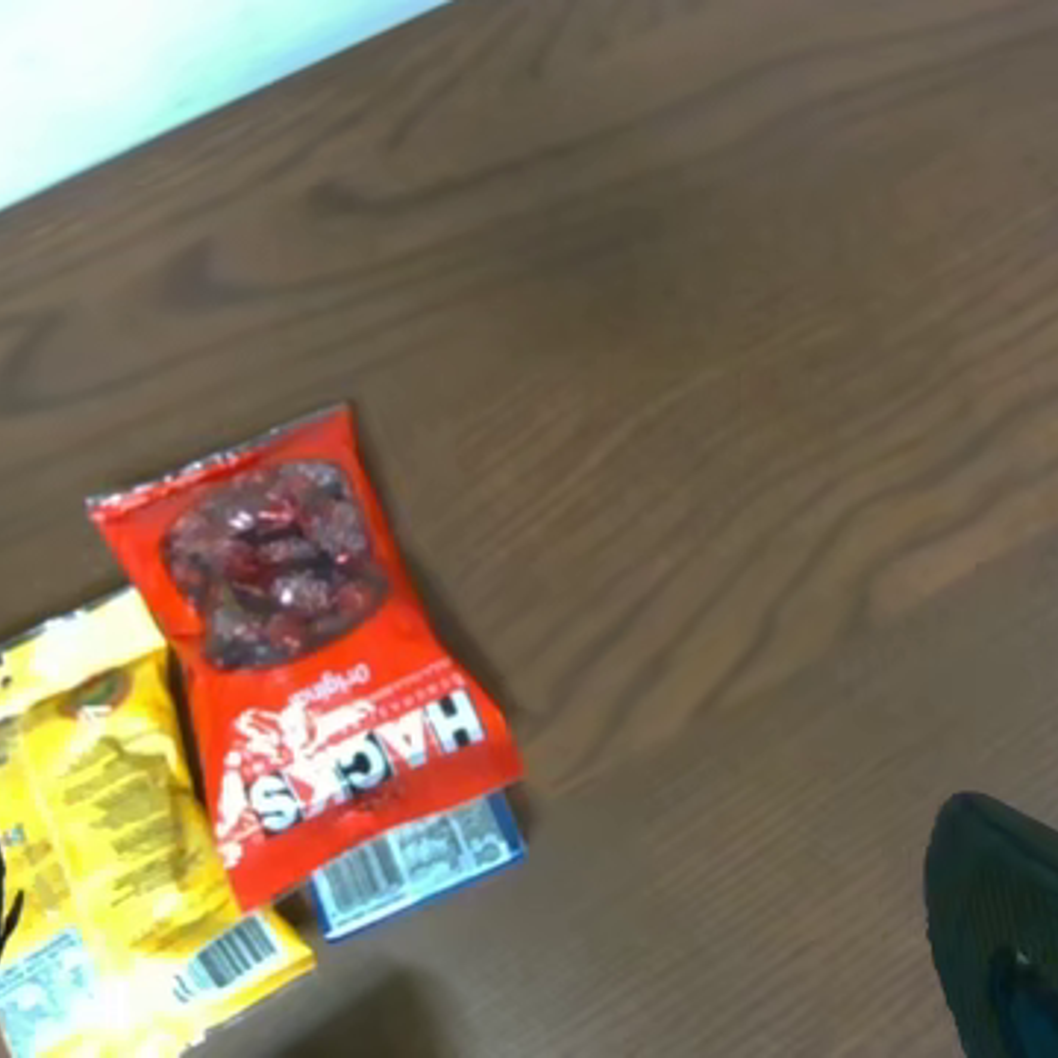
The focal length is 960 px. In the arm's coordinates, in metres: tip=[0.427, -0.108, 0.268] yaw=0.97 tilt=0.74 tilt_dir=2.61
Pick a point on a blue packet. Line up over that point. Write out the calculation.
Blue packet: pixel (436, 853)
Going straight down, the gripper lands at: (502, 843)
Offset right in the image ≈ -0.024 m
Offset up in the image ≈ -0.003 m
Image right, in the arm's axes = (cos(yaw), sin(yaw)) = (cos(0.97), sin(0.97)) = (0.565, 0.825)
Image up, in the arm's axes = (-sin(yaw), cos(yaw)) = (-0.825, 0.565)
Move = offset right · image right + offset up · image up = -0.024 · (0.565, 0.825) + (-0.003) · (-0.825, 0.565) = (-0.011, -0.021) m
Target = tip + move = (0.427, -0.108) + (-0.011, -0.021) = (0.416, -0.129) m
Distance to move = √((-0.011)² + (-0.021)²) = 0.024 m
Lined up before the move (within 0.02 m)? 0.024 ≥ 0.02, so no
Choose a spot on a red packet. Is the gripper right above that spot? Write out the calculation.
Red packet: pixel (351, 730)
Going straight down, the gripper lands at: (502, 843)
Offset right in the image ≈ -0.055 m
Offset up in the image ≈ 0.039 m
Image right, in the arm's axes = (cos(yaw), sin(yaw)) = (cos(0.97), sin(0.97)) = (0.565, 0.825)
Image up, in the arm's axes = (-sin(yaw), cos(yaw)) = (-0.825, 0.565)
Move = offset right · image right + offset up · image up = -0.055 · (0.565, 0.825) + 0.039 · (-0.825, 0.565) = (-0.063, -0.023) m
Target = tip + move = (0.427, -0.108) + (-0.063, -0.023) = (0.364, -0.131) m
Distance to move = √((-0.063)² + (-0.023)²) = 0.067 m
Lined up (within 0.02 m)? 0.067 ≥ 0.02, so no
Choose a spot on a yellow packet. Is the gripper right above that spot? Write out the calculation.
Yellow packet: pixel (36, 730)
Going straight down, the gripper lands at: (502, 843)
Offset right in the image ≈ -0.171 m
Offset up in the image ≈ 0.039 m
Image right, in the arm's axes = (cos(yaw), sin(yaw)) = (cos(0.97), sin(0.97)) = (0.565, 0.825)
Image up, in the arm's axes = (-sin(yaw), cos(yaw)) = (-0.825, 0.565)
Move = offset right · image right + offset up · image up = -0.171 · (0.565, 0.825) + 0.039 · (-0.825, 0.565) = (-0.129, -0.119) m
Target = tip + move = (0.427, -0.108) + (-0.129, -0.119) = (0.298, -0.227) m
Distance to move = √((-0.129)² + (-0.119)²) = 0.176 m
Lined up (within 0.02 m)? 0.176 ≥ 0.02, so no
